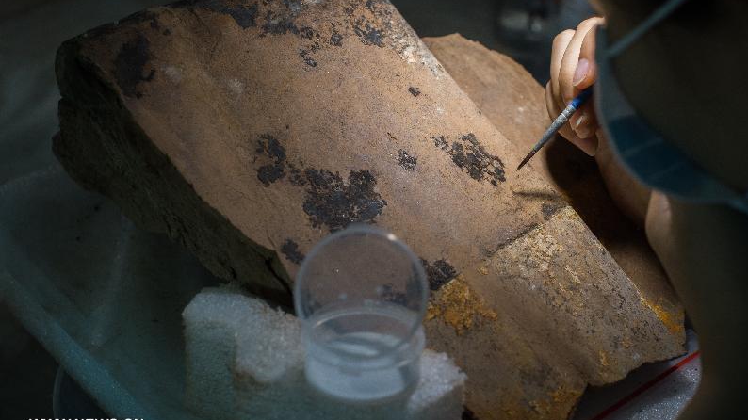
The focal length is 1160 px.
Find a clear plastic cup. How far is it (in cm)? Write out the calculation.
Position in the image: (361, 315)
Edges: (359, 225), (365, 400)
Span in pixels = √((365 − 359)² + (400 − 225)²) = 175 px
True span ≈ 9.1 cm
Depth = focal length × true span ÷ span in pixels = 1160 × 9.1 ÷ 175 = 60.3 cm
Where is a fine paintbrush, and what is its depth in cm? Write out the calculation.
Position in the image: (559, 123)
Edges: (518, 168), (591, 86)
Span in pixels = √((591 − 518)² + (168 − 86)²) = 110 px
True span ≈ 7.1 cm
Depth = focal length × true span ÷ span in pixels = 1160 × 7.1 ÷ 110 = 74.9 cm
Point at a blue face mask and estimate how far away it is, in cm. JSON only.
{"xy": [660, 151], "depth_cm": 57.9}
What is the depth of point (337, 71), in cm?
73.1
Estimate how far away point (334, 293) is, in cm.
62.0
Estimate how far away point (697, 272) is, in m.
0.62
